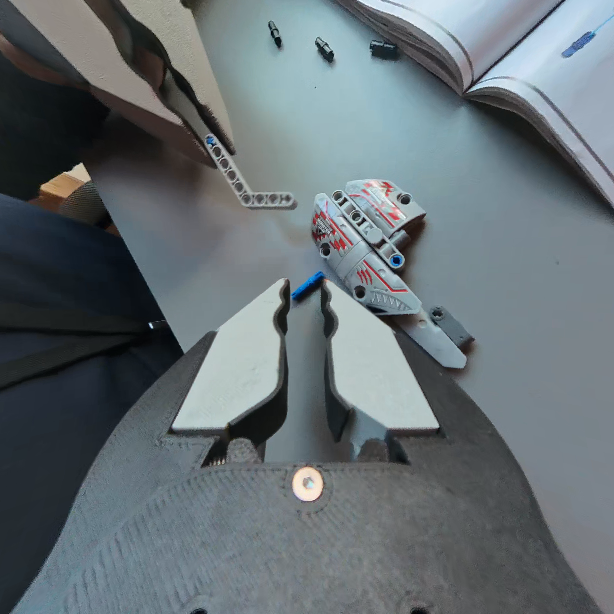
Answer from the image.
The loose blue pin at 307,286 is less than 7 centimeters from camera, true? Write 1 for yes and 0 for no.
0
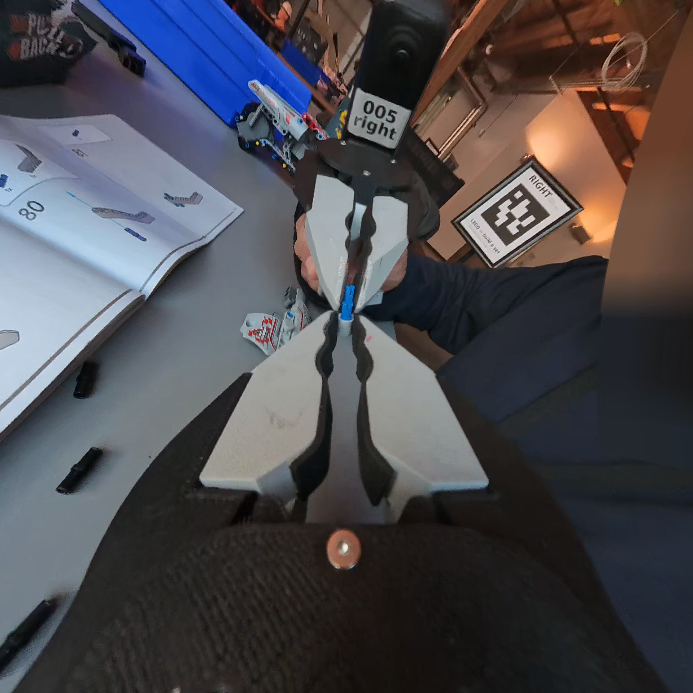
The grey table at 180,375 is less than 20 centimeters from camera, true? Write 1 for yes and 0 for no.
1
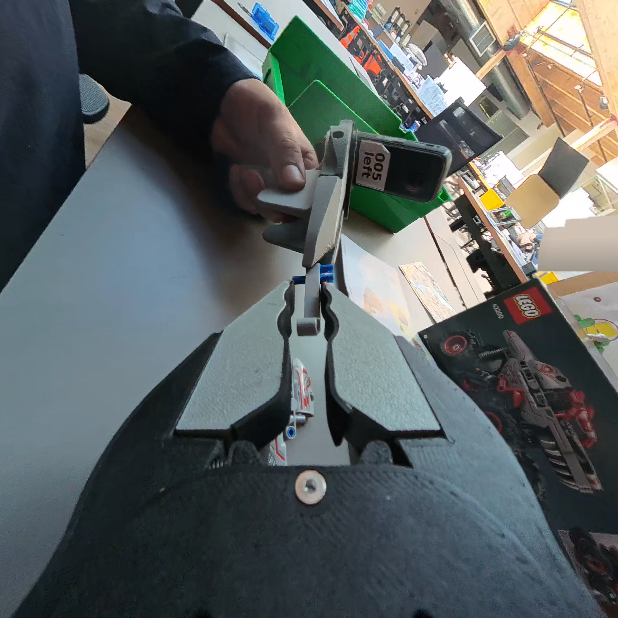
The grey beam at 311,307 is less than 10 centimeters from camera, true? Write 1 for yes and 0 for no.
0
